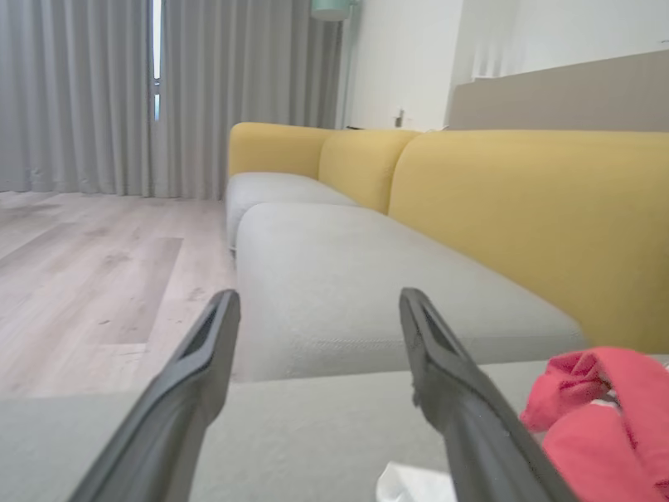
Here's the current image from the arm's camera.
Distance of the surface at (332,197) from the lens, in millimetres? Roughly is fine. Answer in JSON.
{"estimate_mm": 1856}
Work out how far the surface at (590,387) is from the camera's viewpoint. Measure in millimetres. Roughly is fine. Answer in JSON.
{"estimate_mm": 292}
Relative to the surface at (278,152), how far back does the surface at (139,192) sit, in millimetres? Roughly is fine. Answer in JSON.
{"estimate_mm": 621}
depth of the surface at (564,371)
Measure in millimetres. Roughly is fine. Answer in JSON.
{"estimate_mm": 316}
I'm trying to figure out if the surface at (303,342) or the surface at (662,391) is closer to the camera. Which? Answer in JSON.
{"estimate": "surface at (662,391)"}
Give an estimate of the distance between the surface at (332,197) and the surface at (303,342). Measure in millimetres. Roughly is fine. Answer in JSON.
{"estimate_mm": 1329}
